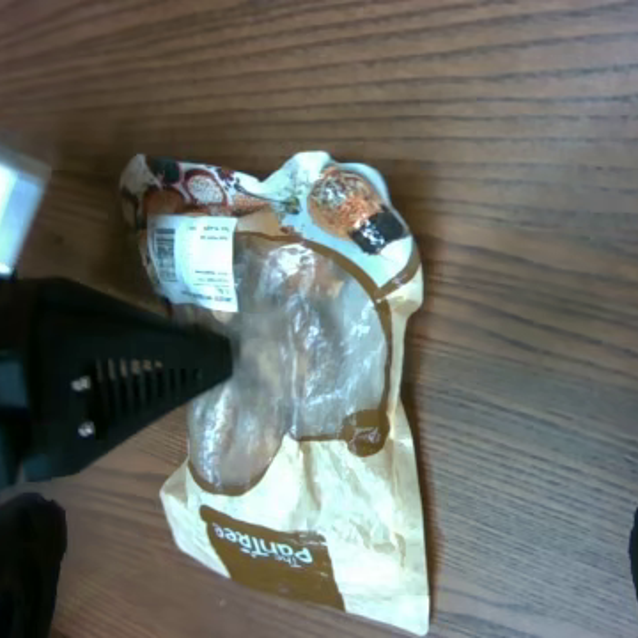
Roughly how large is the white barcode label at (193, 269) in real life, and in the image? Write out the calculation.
True size ≈ 3.9 cm
Edge pixels: (193, 217), (193, 303)
Size in pixels = 303 - 217 = 86 px
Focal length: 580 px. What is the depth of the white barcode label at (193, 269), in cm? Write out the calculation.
Distance from the camera = focal length · true size / size in pixels = 580 · 3.9 / 86 = 26.3 cm
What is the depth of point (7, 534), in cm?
7.9
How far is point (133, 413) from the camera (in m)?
0.236
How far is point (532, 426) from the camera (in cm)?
23.4
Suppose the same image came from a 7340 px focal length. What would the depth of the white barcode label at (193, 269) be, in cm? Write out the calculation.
Distance from the camera = focal length · true size / size in pixels = 7340 · 3.9 / 86 = 332.9 cm
